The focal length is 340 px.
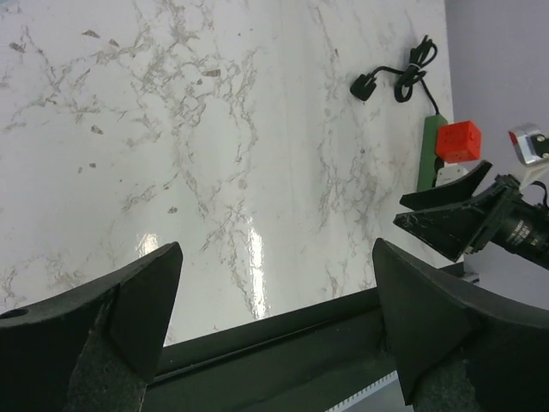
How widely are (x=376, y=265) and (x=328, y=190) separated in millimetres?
364

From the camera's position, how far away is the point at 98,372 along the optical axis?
0.082 metres

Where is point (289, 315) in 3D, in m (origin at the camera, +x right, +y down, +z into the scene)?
(0.014, 0.144, 0.449)

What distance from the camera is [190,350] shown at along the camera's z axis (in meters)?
0.361

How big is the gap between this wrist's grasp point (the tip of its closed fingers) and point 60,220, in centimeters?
23.7

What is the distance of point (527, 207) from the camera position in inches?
14.58

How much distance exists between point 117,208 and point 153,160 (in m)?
0.060

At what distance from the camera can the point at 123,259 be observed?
0.321 m

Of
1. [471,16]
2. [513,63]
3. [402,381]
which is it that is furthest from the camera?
[471,16]

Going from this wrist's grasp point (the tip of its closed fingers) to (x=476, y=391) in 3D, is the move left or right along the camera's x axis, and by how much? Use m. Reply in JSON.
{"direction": "right", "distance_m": 0.045}

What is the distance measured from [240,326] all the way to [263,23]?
1.280 feet

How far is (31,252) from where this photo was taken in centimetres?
27.7

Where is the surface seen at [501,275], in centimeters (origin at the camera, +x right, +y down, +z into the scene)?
(52.2, 15.9, 78.2)

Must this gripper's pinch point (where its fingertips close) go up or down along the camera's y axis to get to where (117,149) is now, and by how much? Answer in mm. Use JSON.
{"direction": "up", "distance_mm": 74}

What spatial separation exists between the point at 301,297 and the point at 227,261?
0.421 feet

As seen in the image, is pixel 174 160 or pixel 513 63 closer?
pixel 174 160

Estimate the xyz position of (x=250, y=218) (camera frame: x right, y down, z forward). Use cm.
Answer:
(-3.6, 1.4, 41.4)

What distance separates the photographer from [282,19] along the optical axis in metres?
0.466

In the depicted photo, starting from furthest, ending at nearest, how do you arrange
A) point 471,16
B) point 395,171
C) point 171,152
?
point 471,16, point 395,171, point 171,152

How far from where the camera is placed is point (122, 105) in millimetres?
328

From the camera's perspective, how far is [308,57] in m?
0.492

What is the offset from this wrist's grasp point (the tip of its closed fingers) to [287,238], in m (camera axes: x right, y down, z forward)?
(0.013, 0.022, 0.300)

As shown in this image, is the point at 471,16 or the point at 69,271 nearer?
the point at 69,271

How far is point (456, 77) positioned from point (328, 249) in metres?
0.631

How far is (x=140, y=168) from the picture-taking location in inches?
13.21

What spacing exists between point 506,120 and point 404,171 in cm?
33.1

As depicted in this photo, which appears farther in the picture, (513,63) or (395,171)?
(513,63)
